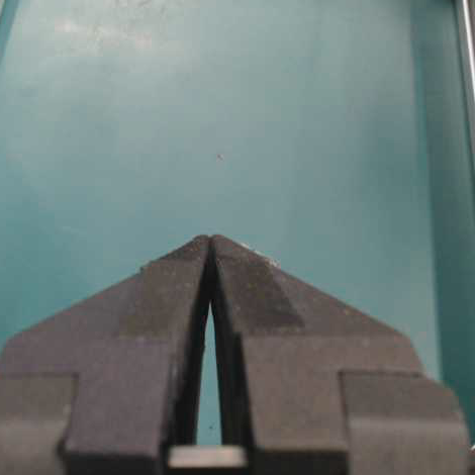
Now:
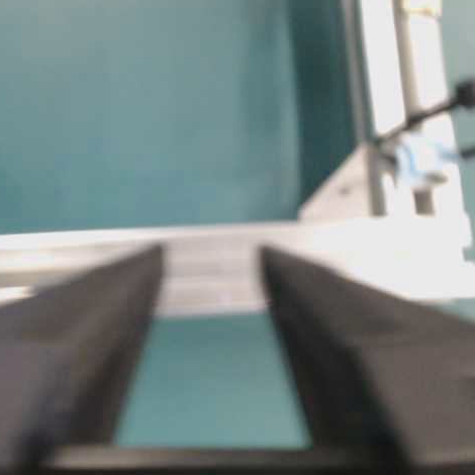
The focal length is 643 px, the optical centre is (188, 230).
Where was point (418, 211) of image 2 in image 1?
out of view
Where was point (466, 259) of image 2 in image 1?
out of view
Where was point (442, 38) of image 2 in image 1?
out of view
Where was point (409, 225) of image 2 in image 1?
out of view
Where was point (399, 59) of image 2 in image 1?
out of view
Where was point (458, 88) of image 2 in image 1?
out of view
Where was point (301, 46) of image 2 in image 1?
[446, 290]
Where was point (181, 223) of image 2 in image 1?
hidden
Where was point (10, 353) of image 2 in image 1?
on the gripper
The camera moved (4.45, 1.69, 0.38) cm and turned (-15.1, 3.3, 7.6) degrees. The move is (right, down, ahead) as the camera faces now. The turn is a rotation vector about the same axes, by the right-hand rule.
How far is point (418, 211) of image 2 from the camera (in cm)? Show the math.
Match in image 1: out of view, so can't triangulate
Depth by eye ≈ 23.8 cm
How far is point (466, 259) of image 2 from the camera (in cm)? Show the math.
Match in image 1: out of view, so can't triangulate
Depth by eye ≈ 25.9 cm
